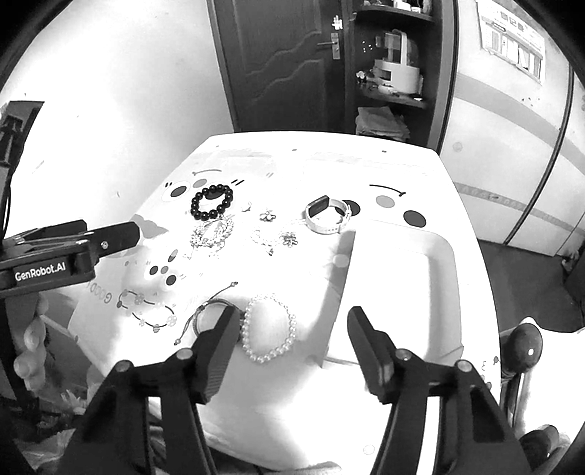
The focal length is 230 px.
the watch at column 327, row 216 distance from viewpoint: 33.8 centimetres
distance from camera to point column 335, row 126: 140.6 centimetres
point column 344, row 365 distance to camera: 16.3 centimetres
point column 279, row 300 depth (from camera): 25.5 centimetres
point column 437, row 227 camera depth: 30.7 centimetres
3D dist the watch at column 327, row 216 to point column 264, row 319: 18.2 centimetres
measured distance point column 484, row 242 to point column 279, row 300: 150.6 centimetres
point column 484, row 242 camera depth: 106.3 centimetres
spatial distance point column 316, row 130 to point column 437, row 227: 143.2 centimetres
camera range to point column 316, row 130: 145.8 centimetres
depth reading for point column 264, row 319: 24.3 centimetres
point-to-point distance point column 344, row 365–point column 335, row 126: 160.9 centimetres
